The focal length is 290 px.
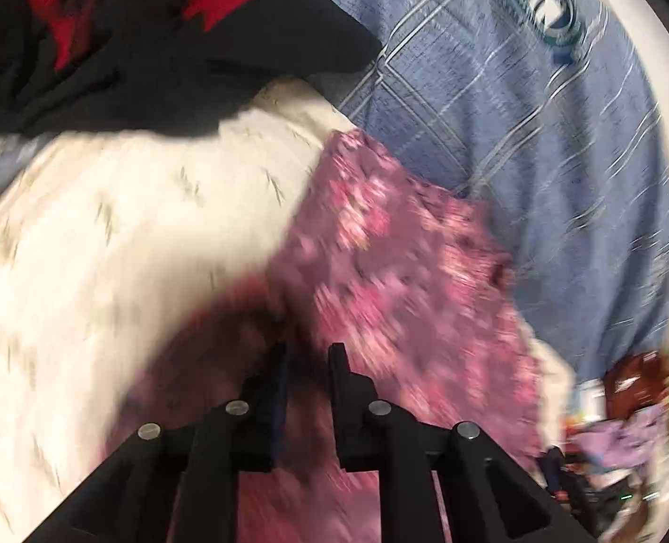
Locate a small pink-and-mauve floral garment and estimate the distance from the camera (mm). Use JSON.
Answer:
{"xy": [399, 271], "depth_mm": 191}

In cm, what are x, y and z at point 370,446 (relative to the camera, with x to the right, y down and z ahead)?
(1.0, 4.7, 6.7)

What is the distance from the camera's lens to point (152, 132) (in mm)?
136

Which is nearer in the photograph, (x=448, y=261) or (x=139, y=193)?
(x=139, y=193)

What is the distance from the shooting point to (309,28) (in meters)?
0.161

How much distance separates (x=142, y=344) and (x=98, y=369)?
0.026 m

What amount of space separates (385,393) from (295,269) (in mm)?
79

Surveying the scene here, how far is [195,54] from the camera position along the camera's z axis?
0.420 feet

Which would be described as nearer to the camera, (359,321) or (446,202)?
(359,321)

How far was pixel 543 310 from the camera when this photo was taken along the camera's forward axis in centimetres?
35.3

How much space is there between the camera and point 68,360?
83mm

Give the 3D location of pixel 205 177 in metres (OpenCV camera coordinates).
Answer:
(-0.073, -0.055, 0.150)

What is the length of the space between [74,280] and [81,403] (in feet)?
0.188

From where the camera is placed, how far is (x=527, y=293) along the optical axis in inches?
13.47

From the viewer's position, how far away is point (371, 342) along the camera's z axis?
0.491 ft

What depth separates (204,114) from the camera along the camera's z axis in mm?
153

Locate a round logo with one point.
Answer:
[544,4]

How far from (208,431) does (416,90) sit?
0.949 feet

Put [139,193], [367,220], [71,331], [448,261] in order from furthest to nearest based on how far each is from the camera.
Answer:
1. [448,261]
2. [367,220]
3. [139,193]
4. [71,331]
